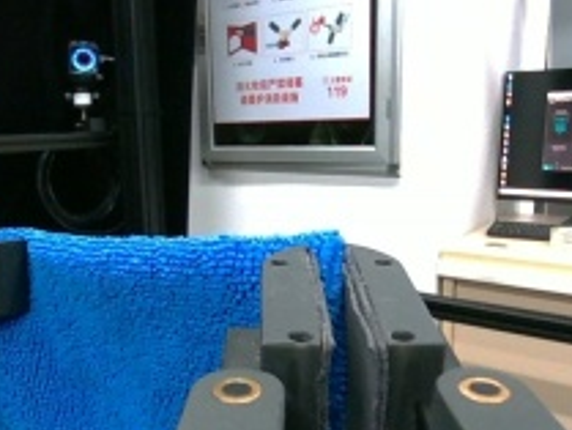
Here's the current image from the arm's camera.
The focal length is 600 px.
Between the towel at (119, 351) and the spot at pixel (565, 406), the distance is 143 cm.
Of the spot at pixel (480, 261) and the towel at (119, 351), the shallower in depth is the towel at (119, 351).
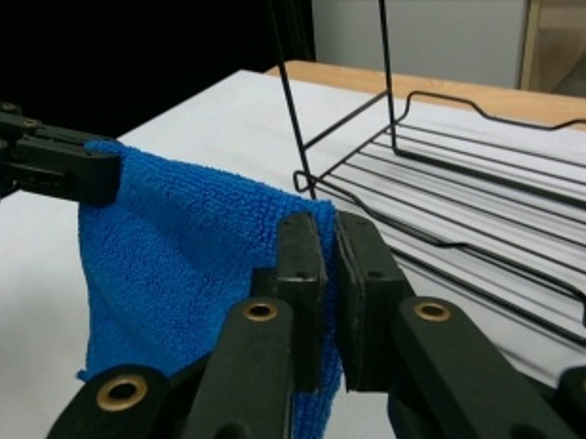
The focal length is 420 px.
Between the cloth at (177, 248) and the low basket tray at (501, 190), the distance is 26 cm.
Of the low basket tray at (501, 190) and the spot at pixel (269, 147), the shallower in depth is the low basket tray at (501, 190).
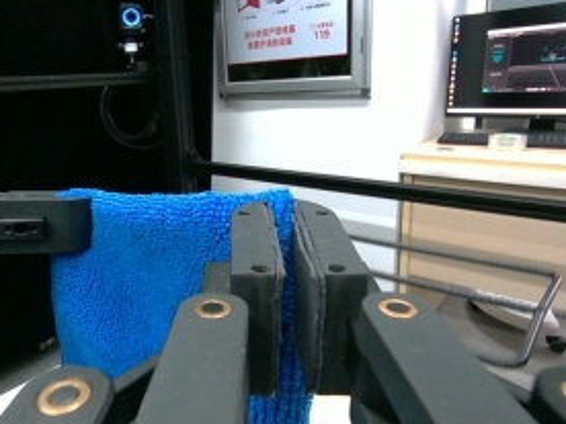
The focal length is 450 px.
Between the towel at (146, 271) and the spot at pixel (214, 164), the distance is 136 cm.
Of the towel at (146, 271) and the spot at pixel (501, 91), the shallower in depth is the towel at (146, 271).
